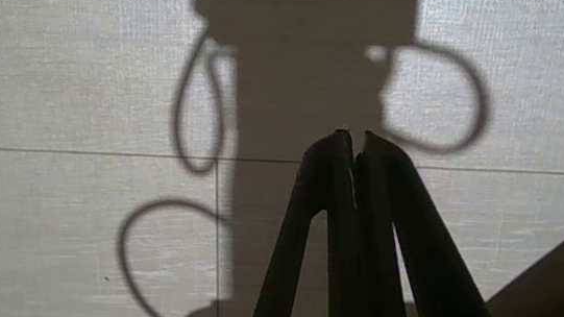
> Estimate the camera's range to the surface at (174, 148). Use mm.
Roughly 461 mm.
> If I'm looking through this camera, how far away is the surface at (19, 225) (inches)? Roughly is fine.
That's 19 in.
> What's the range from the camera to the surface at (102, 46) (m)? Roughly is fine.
That's 0.44 m.
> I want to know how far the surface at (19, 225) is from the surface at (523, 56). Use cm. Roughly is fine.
About 36 cm, straight-line.
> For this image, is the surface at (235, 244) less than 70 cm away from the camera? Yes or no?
yes
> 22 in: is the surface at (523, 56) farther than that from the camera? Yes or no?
no
